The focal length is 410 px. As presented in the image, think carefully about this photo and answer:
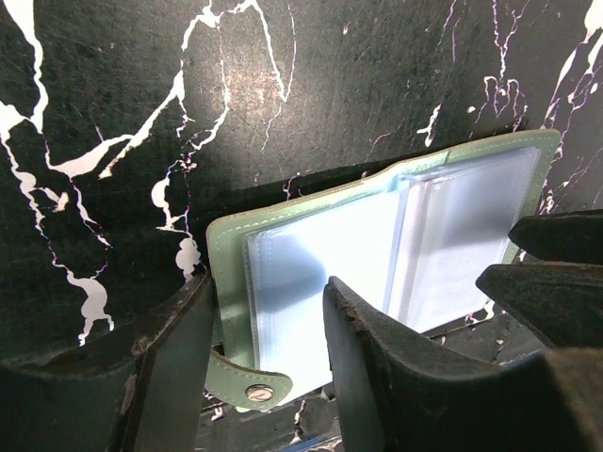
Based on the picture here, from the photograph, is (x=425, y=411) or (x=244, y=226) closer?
(x=425, y=411)

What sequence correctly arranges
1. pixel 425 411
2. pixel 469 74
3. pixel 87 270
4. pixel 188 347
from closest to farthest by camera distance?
pixel 425 411, pixel 188 347, pixel 87 270, pixel 469 74

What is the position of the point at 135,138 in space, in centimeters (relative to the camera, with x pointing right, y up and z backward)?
(-4.6, 2.4, -10.9)

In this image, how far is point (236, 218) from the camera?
12.9 centimetres

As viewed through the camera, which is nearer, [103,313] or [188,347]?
[188,347]

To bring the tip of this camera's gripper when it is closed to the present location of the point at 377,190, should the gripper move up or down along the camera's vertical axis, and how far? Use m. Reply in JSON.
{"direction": "up", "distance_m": 0.032}

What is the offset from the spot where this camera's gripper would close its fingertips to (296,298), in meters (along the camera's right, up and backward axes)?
(0.011, -0.008, -0.008)

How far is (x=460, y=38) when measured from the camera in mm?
142

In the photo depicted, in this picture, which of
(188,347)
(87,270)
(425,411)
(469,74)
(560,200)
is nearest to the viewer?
(425,411)

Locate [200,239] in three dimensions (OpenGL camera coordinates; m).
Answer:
(-0.035, -0.005, -0.136)

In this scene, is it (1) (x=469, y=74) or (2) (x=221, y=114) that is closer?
(2) (x=221, y=114)

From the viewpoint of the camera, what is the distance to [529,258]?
0.762 ft

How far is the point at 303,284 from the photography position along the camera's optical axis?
0.508ft

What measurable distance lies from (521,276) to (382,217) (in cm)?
5.4

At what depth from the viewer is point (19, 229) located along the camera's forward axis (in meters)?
0.11

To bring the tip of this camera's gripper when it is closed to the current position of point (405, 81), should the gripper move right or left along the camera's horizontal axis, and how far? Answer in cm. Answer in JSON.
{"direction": "right", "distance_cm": 4.8}

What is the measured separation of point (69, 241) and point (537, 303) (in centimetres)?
16.0

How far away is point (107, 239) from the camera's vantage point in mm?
121

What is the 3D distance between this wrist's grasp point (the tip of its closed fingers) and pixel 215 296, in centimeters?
2.0

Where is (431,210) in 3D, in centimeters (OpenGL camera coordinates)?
(5.3, 0.6, -17.1)

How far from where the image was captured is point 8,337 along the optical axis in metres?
0.12

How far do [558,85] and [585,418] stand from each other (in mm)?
185

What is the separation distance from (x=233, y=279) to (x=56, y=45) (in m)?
0.08

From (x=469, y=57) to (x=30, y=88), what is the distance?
138 millimetres

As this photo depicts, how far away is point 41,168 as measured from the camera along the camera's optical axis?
0.10m

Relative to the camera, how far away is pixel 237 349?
6.12 inches
